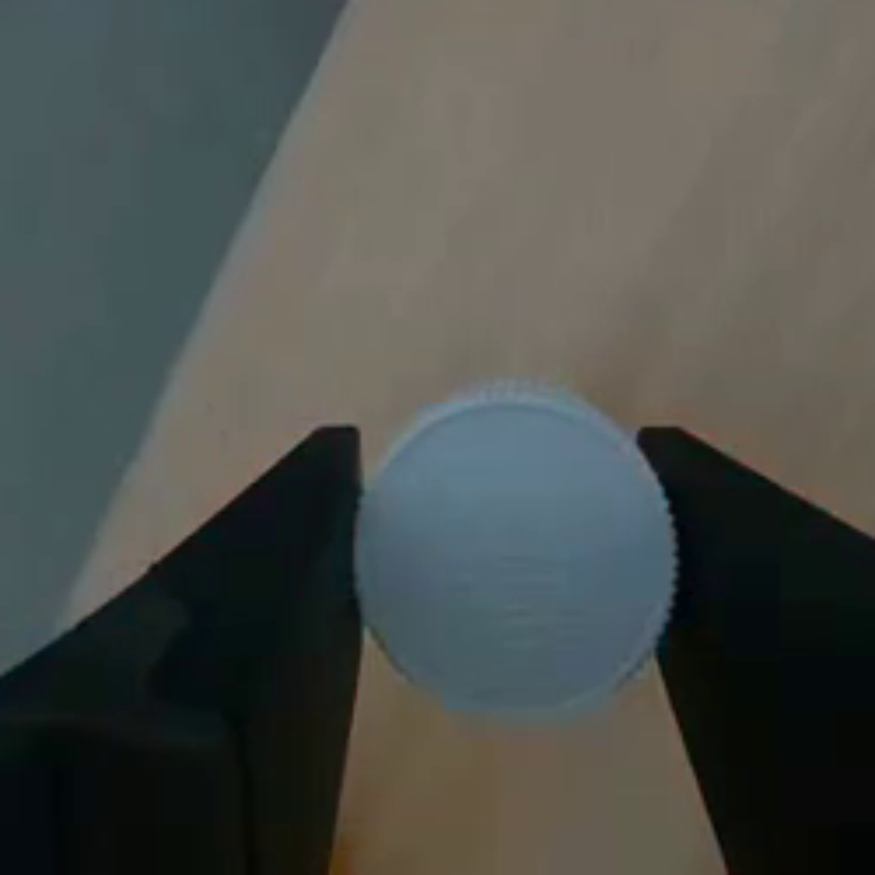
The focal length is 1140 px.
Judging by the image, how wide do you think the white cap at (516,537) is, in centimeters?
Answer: Approximately 2.4 centimeters.
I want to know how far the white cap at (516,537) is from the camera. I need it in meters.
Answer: Approximately 0.088 meters.
